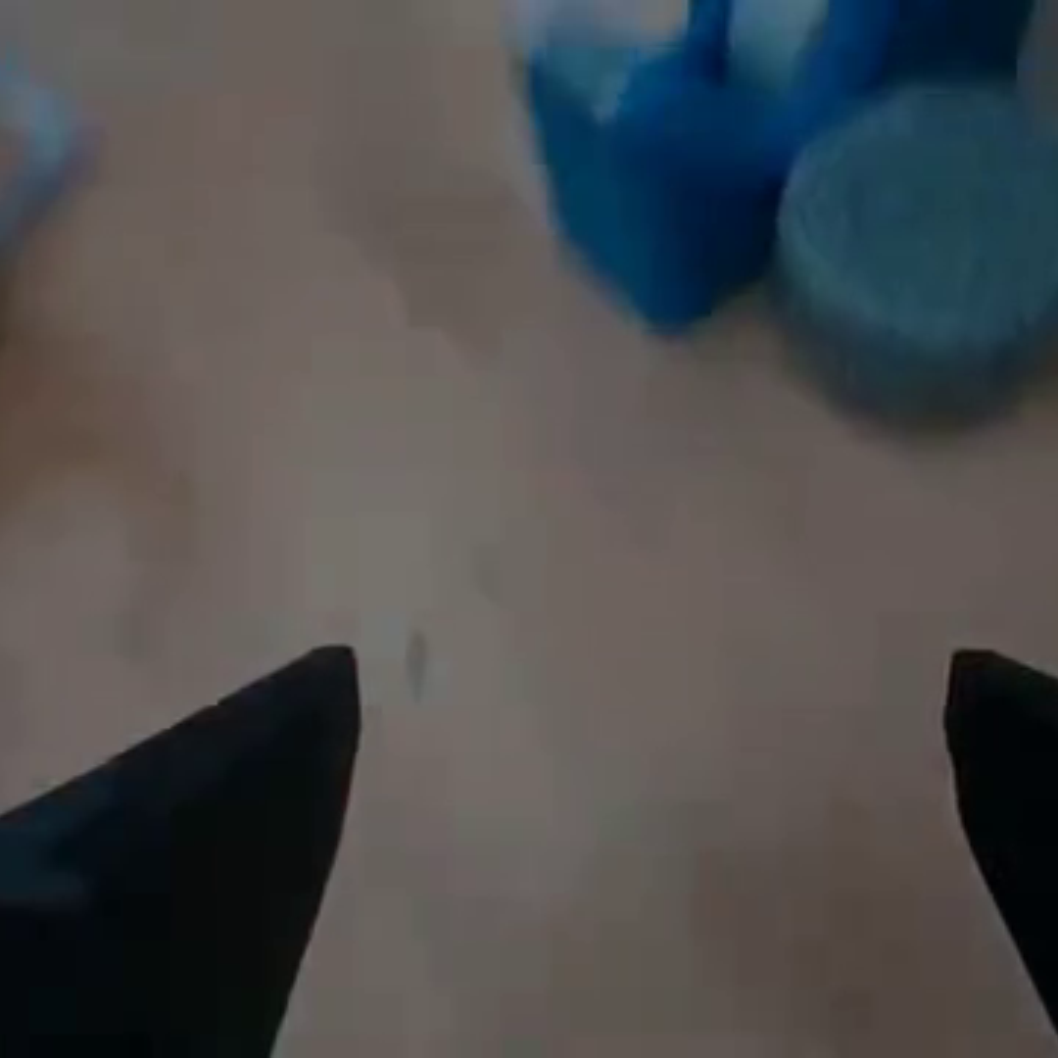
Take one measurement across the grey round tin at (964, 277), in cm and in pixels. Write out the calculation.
Physical size ≈ 6.4 cm
Edge pixels: (855, 119), (1033, 375)
Apparent size = √((1033 - 855)² + (375 - 119)²) = 312 px
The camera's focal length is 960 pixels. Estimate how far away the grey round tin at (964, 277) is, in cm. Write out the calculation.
Depth = focal length · physical size / apparent size = 960 · 6.4 / 312 = 19.7 cm
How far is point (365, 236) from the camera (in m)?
0.260
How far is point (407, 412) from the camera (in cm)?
23.4
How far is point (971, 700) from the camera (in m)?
0.096
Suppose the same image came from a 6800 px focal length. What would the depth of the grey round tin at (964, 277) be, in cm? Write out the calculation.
Depth = focal length · physical size / apparent size = 6800 · 6.4 / 312 = 139.5 cm
